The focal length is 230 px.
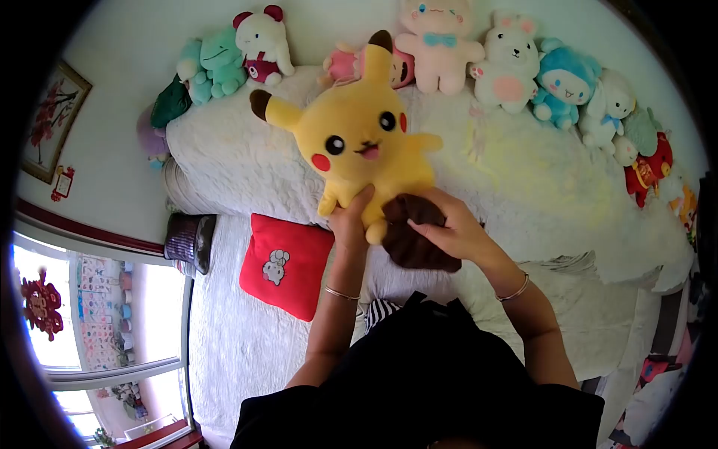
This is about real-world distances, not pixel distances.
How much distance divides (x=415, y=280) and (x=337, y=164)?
71.1 cm

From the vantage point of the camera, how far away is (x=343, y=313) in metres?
0.364

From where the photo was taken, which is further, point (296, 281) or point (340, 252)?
point (296, 281)

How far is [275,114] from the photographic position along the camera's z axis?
0.253 m

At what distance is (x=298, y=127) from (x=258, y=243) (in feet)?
2.495

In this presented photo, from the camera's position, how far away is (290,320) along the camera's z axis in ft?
2.921

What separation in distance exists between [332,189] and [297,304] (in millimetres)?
647

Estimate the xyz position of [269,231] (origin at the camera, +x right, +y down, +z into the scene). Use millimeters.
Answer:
(-390, 5, 879)

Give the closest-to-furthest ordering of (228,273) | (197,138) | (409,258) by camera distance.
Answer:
(409,258), (197,138), (228,273)

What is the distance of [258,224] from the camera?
90.6 centimetres

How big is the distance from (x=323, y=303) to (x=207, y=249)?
0.970 meters

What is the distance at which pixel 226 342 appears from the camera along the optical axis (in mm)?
893

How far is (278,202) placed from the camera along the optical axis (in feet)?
2.458

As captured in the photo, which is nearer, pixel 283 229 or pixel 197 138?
pixel 197 138

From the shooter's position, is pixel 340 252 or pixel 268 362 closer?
pixel 340 252

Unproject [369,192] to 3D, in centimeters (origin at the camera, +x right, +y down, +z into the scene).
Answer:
(0.4, -5.3, 32.0)

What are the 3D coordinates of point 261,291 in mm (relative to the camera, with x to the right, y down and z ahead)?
(-428, 253, 853)

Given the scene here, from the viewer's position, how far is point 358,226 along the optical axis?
0.334 meters

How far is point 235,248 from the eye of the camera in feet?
3.208

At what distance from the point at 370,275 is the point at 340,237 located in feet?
2.025

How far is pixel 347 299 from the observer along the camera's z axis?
0.363 metres

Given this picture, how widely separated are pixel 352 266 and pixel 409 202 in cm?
13.6

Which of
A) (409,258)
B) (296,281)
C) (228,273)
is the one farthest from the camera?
(228,273)
